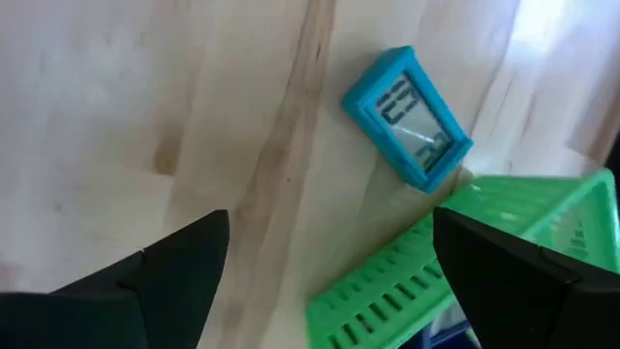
fingertips to the basket near (535, 202), forward component along the gripper's axis only (metres)?
0.026 m
is the basket near (535, 202) more right than the gripper fingers
Reply YES or NO.
YES
